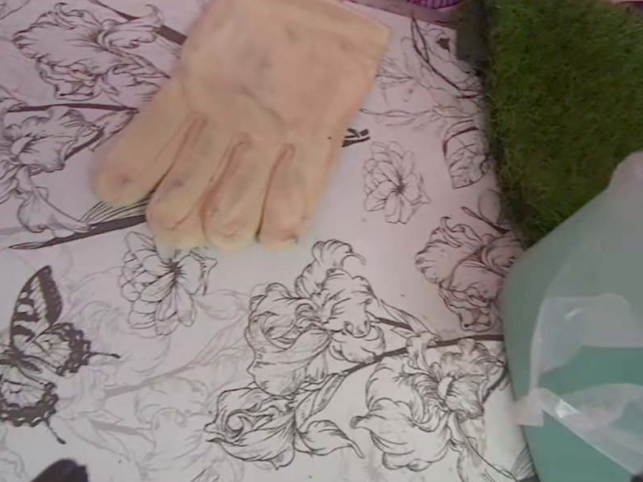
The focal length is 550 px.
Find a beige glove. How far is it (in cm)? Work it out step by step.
Location: (238, 131)
Edge pixels: (175, 70), (327, 172)
Apparent span = sqrt((327 - 175)^2 + (172 - 70)^2) = 183 px
Physical span ≈ 12.7 cm
Distance from the camera = focal length * physical span / apparent span = 550 * 12.7 / 183 = 38.2 cm
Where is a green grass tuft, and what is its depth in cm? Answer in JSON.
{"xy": [596, 74], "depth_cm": 49.9}
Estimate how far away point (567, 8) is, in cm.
49.9
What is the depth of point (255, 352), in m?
0.334
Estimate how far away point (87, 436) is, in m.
0.287
